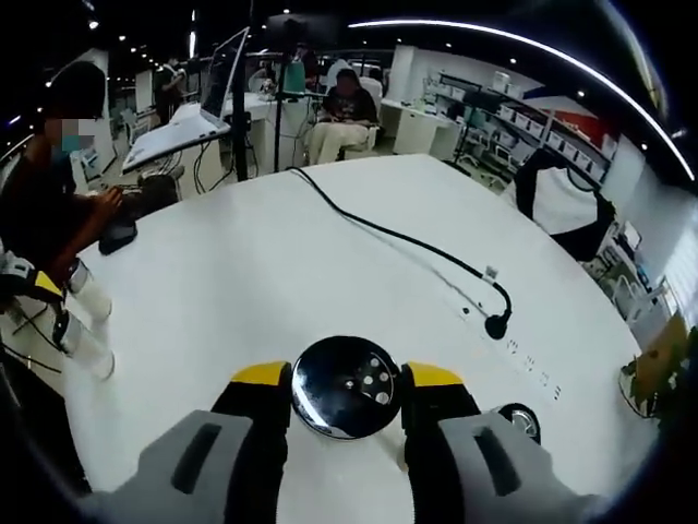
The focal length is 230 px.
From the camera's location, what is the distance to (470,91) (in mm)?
2301

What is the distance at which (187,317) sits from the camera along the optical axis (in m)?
0.22

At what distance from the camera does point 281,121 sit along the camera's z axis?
5.103 feet

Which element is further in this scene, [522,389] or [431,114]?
[431,114]

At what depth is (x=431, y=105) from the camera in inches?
166.55

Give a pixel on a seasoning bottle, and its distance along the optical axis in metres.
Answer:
(344,384), 0.102 metres

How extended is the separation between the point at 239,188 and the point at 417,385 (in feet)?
1.59

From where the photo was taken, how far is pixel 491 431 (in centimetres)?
4.4

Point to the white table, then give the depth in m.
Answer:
[273,251], 0.319 m

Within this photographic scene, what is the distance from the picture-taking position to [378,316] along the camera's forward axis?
0.876 feet

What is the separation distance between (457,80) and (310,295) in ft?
18.39

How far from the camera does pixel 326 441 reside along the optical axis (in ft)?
0.52

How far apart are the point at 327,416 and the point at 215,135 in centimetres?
53.0

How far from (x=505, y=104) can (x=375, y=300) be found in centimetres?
509.4

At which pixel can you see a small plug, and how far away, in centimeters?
(496, 324), 25.5 centimeters

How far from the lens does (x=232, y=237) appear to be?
0.33 metres

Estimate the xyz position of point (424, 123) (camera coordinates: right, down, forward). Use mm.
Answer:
(1091, -1905, 2649)

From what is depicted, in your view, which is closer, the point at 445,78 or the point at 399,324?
the point at 399,324

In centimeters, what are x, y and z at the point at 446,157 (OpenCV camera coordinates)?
(169.3, -174.1, 333.3)

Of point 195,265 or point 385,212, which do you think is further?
point 385,212
